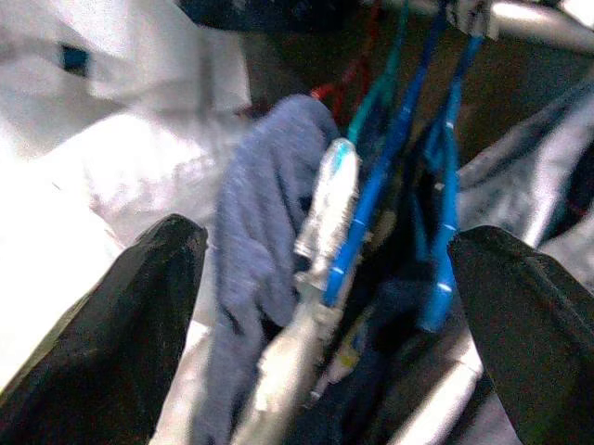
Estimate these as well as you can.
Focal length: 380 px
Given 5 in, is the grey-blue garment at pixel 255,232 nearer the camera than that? no
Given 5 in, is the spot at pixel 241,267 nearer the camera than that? no
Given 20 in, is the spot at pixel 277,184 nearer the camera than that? yes
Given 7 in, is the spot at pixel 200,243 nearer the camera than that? yes
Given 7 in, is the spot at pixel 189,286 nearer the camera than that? yes
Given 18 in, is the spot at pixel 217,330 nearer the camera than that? yes
